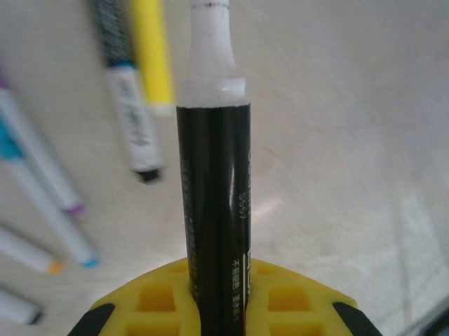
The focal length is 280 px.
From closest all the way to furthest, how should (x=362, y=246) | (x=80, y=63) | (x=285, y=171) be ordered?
(x=80, y=63)
(x=285, y=171)
(x=362, y=246)

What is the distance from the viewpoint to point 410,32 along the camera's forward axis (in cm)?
22.6

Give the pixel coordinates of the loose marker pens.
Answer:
(35, 191)

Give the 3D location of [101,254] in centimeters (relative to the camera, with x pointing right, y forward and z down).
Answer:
(-7.3, 16.9, 5.3)

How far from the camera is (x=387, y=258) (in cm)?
26.3

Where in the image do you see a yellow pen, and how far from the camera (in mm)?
(153, 57), 149 mm

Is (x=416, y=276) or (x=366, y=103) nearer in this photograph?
(x=366, y=103)

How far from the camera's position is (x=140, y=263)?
178 mm

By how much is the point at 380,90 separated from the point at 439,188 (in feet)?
0.427

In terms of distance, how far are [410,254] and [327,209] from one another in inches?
4.95

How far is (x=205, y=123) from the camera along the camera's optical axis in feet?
0.172

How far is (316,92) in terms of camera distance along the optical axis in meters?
0.204

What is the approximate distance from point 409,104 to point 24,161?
0.949 ft

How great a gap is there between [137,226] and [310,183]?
0.133 meters

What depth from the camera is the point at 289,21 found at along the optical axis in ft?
0.615

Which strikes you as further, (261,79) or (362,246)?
(362,246)

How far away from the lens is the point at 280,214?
21.0 cm

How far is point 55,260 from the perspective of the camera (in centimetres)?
15.6

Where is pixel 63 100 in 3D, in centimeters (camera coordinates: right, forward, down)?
(-8.6, 14.9, -3.8)

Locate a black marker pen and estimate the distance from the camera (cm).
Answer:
[214,211], 5.7 cm
